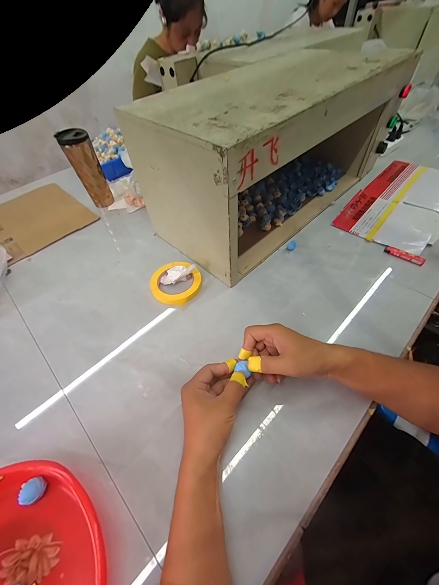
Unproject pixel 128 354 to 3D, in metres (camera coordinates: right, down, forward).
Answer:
(-0.167, 0.113, 0.444)

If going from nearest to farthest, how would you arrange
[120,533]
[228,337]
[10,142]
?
[120,533]
[228,337]
[10,142]

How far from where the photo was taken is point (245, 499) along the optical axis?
31.4 cm

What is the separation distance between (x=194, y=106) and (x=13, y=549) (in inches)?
26.19

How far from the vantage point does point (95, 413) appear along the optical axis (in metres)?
0.389

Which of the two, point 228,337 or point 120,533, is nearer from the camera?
point 120,533

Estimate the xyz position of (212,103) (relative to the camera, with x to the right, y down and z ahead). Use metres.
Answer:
(-0.012, -0.325, 0.417)

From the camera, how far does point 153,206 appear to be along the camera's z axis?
570 mm

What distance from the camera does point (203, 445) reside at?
0.291 m

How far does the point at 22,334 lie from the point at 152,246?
0.326m

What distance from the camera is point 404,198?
642 mm

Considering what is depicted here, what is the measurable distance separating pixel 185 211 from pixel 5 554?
21.48 inches

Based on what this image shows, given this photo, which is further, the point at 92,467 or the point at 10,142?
the point at 10,142

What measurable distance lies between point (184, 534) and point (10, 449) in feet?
0.963

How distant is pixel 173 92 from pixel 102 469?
64.9 centimetres

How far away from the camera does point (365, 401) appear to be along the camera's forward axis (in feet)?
1.205

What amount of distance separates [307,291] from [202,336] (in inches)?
9.42

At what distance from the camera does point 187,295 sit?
49.9 centimetres

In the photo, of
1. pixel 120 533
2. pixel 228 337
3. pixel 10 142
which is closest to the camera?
pixel 120 533

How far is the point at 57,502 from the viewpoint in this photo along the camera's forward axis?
0.315 metres

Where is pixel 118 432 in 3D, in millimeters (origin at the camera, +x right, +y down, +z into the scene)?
(-153, 213, 370)

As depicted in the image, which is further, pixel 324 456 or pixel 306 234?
pixel 306 234

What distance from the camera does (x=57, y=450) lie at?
0.358 m
